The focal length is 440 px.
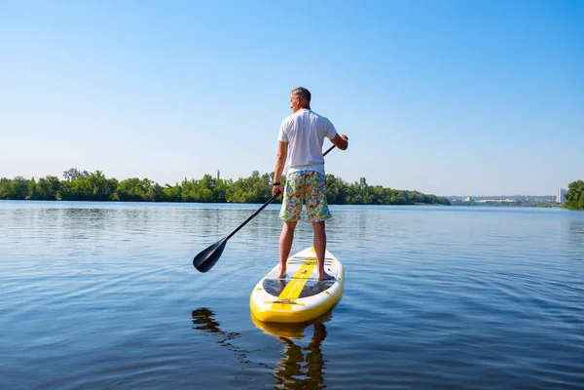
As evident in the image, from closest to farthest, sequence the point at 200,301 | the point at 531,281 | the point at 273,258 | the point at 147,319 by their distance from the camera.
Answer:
the point at 147,319 → the point at 200,301 → the point at 531,281 → the point at 273,258

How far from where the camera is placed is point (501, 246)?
45.1ft

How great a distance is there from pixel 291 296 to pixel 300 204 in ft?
3.95

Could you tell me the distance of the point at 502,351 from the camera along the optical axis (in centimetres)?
380

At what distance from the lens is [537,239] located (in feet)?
55.2

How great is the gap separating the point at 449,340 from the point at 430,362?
2.17 ft

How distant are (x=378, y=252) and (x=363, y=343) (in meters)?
7.68

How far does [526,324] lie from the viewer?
4.69 meters

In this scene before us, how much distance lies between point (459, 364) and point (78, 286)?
17.5 feet

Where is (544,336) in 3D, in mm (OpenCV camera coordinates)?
(2420, 1357, 4246)

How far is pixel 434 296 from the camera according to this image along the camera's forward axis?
6.08 m

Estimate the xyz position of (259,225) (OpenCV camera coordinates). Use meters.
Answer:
(-1.60, 1.51, 21.80)

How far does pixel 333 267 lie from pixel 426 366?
323 cm

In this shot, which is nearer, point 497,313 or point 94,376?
point 94,376

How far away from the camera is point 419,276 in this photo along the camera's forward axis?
777cm

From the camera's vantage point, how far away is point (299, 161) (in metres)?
5.62

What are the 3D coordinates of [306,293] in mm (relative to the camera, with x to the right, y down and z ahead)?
(163, 1142, 5121)

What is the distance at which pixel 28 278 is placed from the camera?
6.96m

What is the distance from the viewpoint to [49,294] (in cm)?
586

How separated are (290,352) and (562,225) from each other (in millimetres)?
29600

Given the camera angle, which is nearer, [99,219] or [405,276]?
[405,276]

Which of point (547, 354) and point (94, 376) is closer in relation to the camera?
point (94, 376)

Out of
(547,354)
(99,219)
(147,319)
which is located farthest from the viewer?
(99,219)
